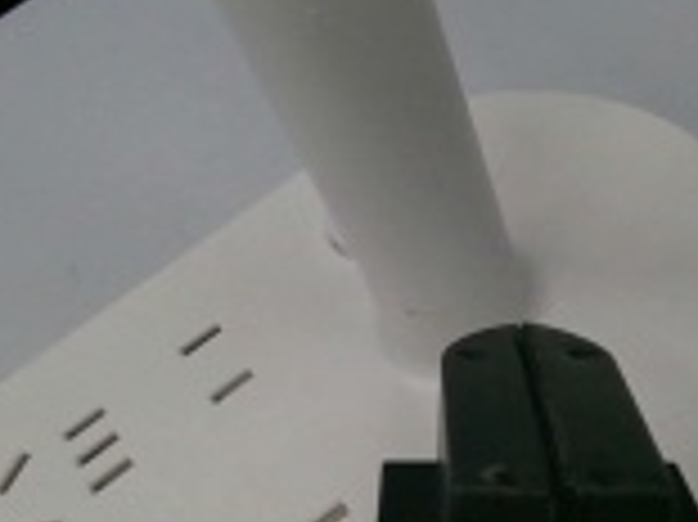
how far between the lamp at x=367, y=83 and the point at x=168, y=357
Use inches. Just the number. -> 3.2
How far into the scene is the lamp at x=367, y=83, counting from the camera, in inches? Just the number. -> 4.3
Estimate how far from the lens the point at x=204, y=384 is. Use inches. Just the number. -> 6.6
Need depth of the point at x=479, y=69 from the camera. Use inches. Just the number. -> 9.5
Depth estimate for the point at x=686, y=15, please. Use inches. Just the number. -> 9.0
